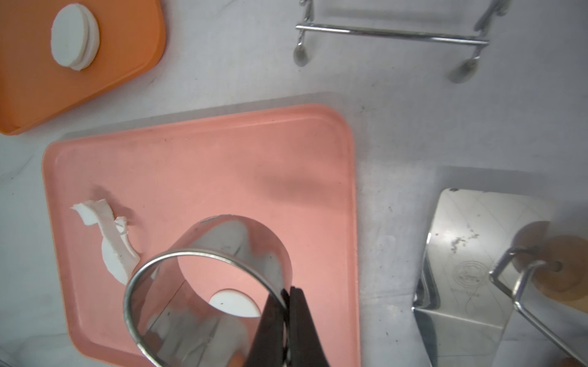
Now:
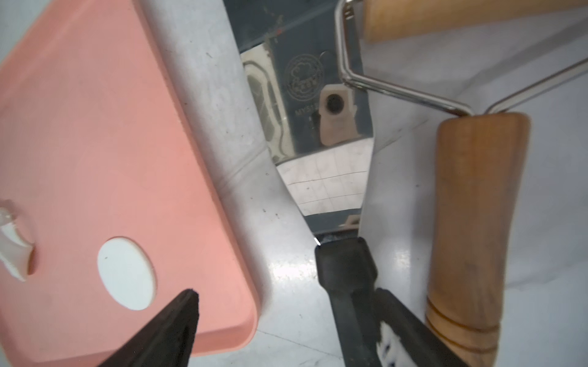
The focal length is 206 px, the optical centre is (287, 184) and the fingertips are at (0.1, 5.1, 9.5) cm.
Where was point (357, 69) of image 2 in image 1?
[521, 301]
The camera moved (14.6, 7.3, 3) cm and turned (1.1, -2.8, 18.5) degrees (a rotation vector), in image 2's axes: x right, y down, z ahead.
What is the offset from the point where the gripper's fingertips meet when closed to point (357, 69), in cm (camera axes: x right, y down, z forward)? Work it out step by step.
Match in image 1: (521, 301)
Lens distortion: small
Corrected for the turn = (521, 301) rotated by (-1.1, 2.8, -18.5) degrees = (576, 226)
Shift in x = 576 - 357 = 219 px
Pixels from centre = 576 - 287 = 289 px
Depth = (focal length * move right - pixels from centre * move ahead) / shift = (206 * 14.6 - 289 * 3) / 219 = (3007.6 - 867) / 219 = 2140.6 / 219 = 9.8 cm
Right of the camera ~ 3.3 cm
Down from the camera ~ -5.1 cm
Offset = (right, down, depth) - fingertips = (3.3, -5.1, 9.8) - (0.1, 5.1, 9.5) = (3.2, -10.2, 0.3) cm
Between the fingers? no
